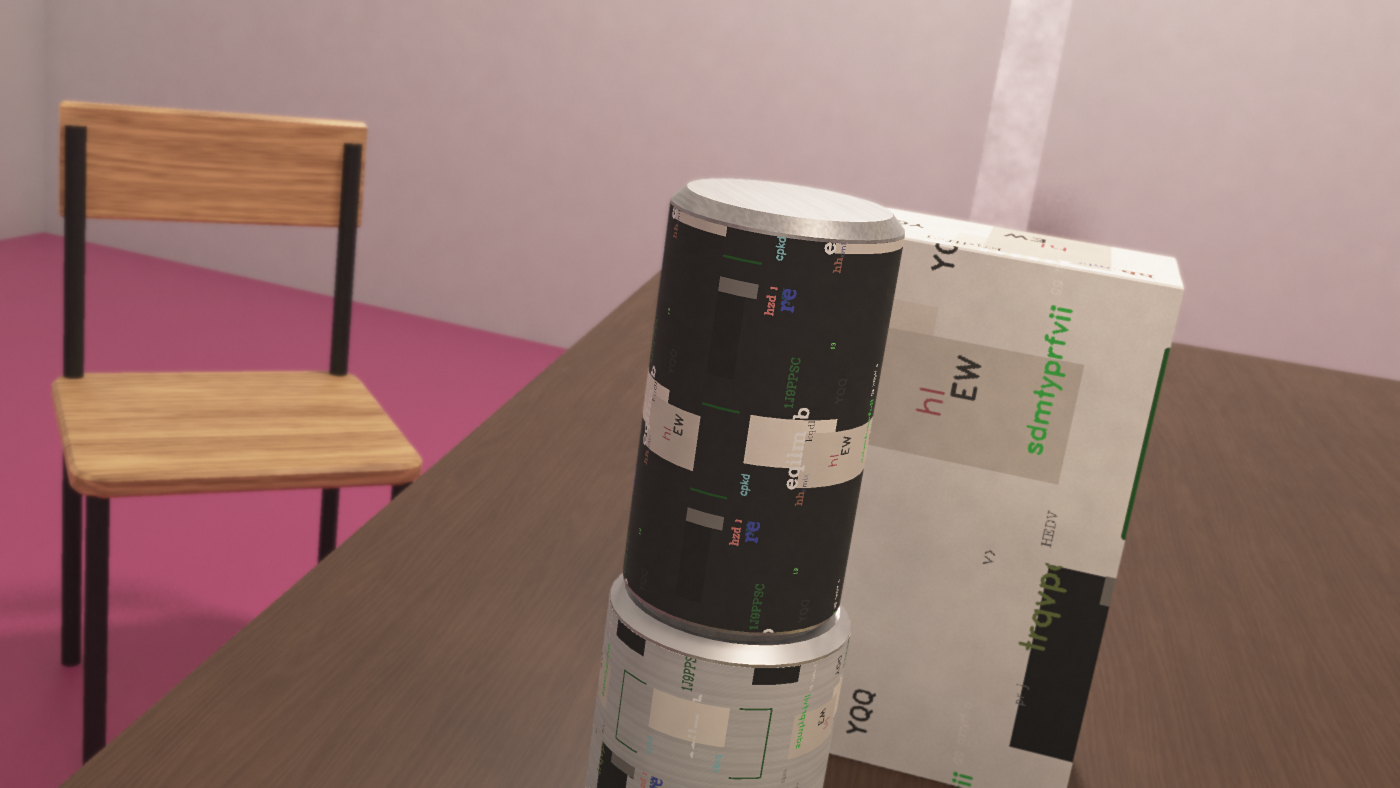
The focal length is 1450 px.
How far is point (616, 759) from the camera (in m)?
0.432
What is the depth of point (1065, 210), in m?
3.737
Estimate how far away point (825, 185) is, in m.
3.920
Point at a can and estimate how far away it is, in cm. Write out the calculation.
Location: (759, 405)
Opposite edges: (645, 392), (870, 430)
Span in the image = √((870 - 645)² + (430 - 392)²) = 228 px
Physical span ≈ 6.4 cm
Distance from the camera = focal length × physical span / span in the image = 1450 × 6.4 / 228 = 40.7 cm
